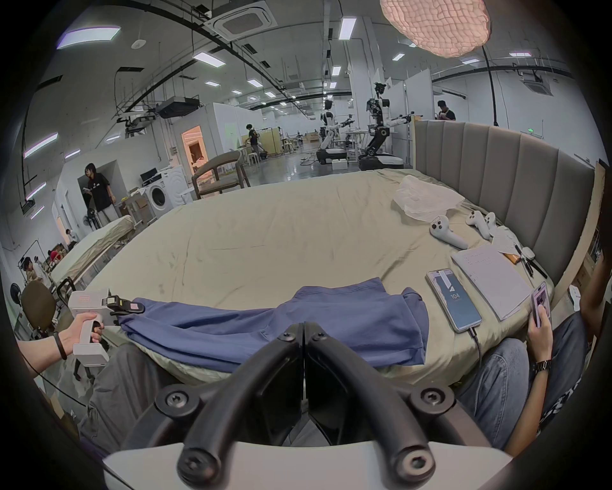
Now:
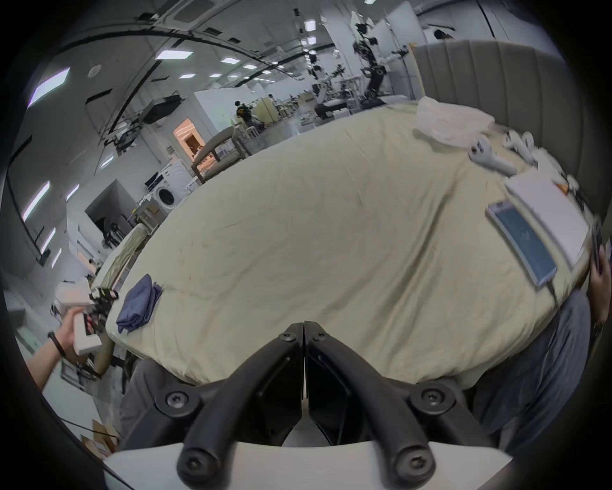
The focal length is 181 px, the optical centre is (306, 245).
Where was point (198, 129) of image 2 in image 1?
[204, 139]
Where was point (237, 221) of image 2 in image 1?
[232, 247]
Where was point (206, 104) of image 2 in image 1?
[220, 117]
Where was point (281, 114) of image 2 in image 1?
[285, 148]
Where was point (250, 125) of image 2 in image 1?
[254, 151]
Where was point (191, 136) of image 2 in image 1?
[196, 144]
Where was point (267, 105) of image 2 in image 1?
[274, 136]
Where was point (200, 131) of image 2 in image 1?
[206, 142]
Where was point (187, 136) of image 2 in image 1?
[193, 143]
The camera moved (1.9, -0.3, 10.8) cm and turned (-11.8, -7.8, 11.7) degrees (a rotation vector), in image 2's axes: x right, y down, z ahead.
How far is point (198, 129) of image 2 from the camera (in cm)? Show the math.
Match in image 1: (204, 139)
Lens distortion: too large to triangulate
Estimated depth ≈ 560.6 cm
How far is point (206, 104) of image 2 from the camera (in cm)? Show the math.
Match in image 1: (220, 117)
Lens distortion: too large to triangulate
Estimated depth ≈ 502.5 cm
